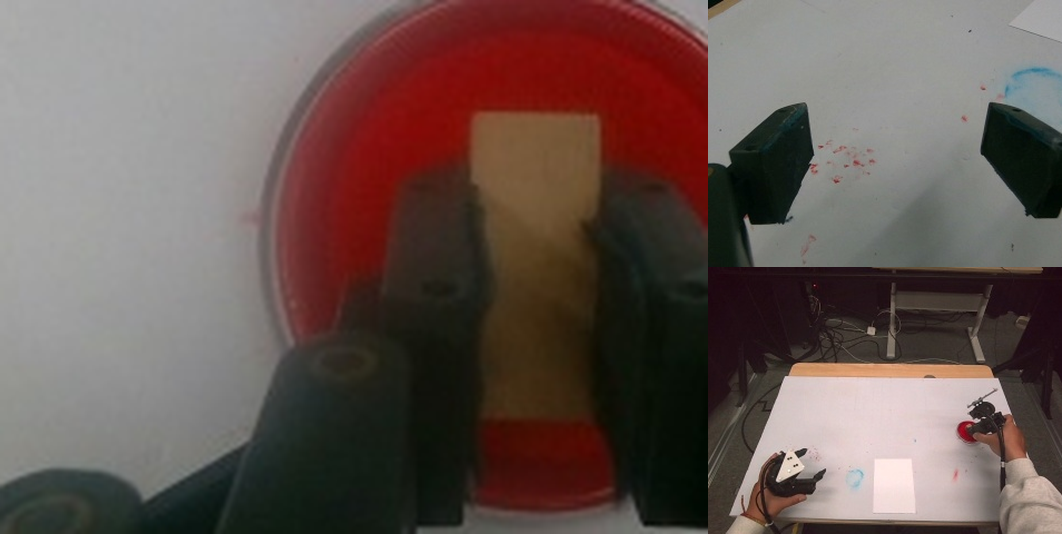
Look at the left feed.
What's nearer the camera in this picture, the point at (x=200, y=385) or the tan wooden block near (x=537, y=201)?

The nearer one is the tan wooden block near (x=537, y=201).

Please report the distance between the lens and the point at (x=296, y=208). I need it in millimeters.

The point at (x=296, y=208) sits about 119 mm away.

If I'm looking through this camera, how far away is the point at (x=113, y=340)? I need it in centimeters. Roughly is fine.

13 cm, roughly.

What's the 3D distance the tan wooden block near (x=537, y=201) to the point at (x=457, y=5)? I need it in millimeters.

Looks like 41 mm.

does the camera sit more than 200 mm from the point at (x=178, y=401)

Nope

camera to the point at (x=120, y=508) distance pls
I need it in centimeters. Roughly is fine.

6 cm from the camera.

